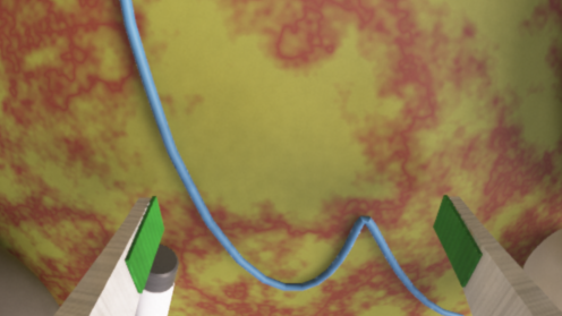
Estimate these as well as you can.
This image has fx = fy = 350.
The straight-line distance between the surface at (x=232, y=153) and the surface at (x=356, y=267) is 8.1 cm.
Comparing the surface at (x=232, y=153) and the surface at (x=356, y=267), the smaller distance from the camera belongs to the surface at (x=232, y=153).
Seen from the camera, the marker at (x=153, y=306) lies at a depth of 14.0 cm.
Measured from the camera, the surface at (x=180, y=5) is 9.4 cm away.
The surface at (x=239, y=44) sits 10.1 cm from the camera.
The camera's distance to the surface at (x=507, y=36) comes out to 9.9 cm.
